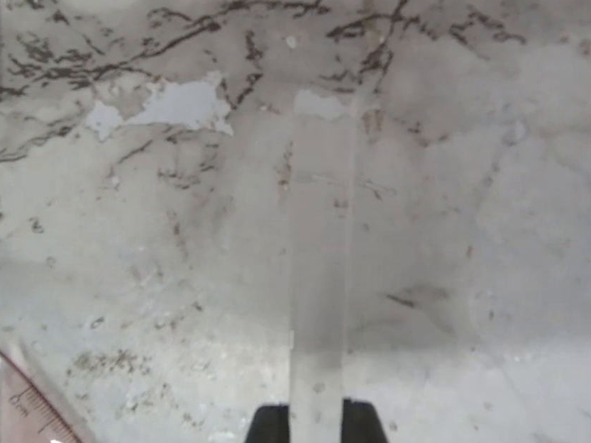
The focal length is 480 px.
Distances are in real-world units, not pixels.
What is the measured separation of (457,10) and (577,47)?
2.4 centimetres

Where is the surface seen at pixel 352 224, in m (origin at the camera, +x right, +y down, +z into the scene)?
(0.013, 0.000, 0.106)

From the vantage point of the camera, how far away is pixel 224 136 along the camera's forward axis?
0.337ft

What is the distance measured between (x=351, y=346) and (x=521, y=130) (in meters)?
0.059

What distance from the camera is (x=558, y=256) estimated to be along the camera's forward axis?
0.103 meters

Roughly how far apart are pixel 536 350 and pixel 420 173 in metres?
0.046

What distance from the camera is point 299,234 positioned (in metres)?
0.108

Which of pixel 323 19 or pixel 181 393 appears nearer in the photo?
pixel 323 19

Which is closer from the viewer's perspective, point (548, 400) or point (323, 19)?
point (323, 19)

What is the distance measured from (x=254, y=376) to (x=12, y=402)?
0.214 feet

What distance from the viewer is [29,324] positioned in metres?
0.123

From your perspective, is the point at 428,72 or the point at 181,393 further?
the point at 181,393

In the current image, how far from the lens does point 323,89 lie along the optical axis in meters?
0.097

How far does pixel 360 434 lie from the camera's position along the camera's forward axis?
0.087 m

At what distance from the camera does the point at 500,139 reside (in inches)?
3.80

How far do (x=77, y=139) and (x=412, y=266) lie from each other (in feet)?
0.261

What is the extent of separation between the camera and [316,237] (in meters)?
0.108

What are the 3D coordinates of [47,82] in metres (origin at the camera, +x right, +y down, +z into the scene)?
(-0.055, -0.029, 0.104)

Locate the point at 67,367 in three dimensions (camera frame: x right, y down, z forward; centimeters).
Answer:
(-5.7, 3.4, 12.6)

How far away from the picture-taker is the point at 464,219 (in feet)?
0.336
